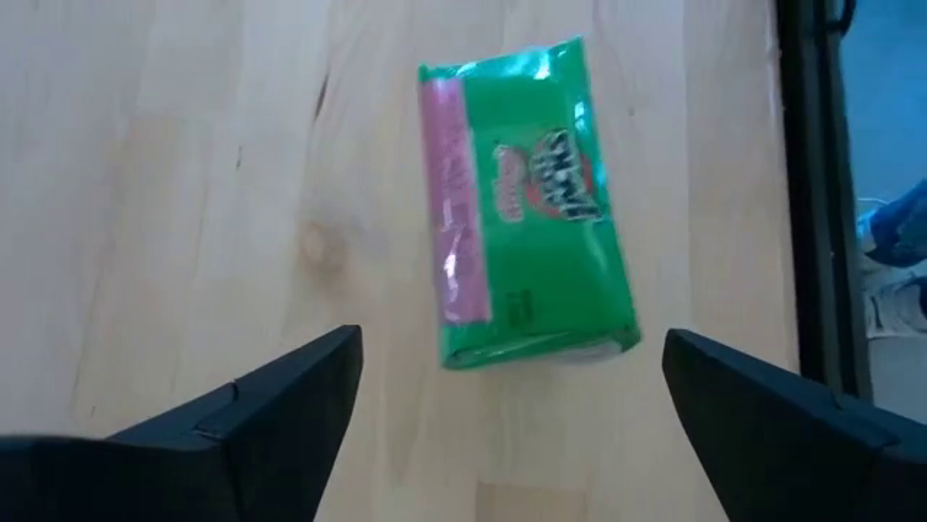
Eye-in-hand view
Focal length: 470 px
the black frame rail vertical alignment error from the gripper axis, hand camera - 14 millimetres up
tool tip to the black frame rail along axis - 127 millimetres
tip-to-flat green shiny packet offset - 2 millimetres right, 35 millimetres up, 3 millimetres back
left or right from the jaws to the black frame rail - Right
